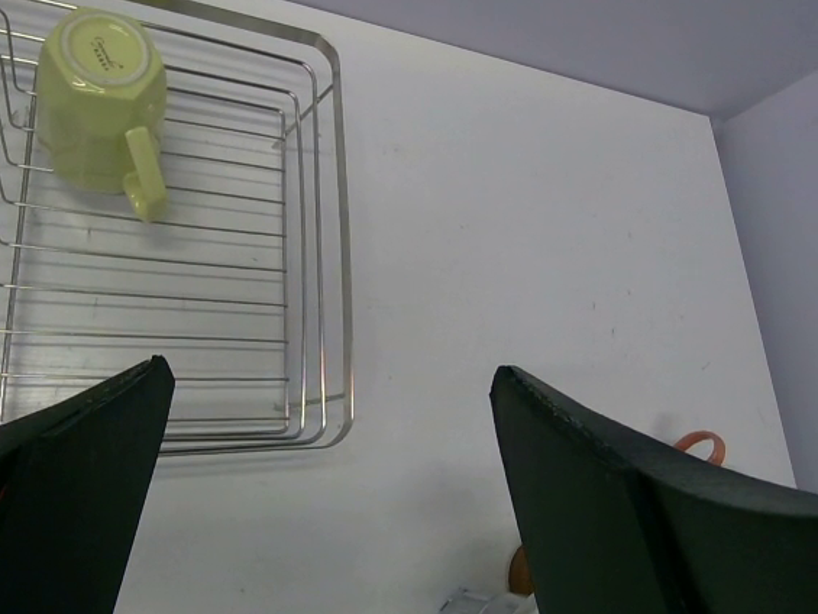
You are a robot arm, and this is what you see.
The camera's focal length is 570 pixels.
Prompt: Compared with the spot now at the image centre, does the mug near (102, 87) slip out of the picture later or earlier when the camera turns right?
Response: earlier

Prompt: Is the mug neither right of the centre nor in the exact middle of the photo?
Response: yes

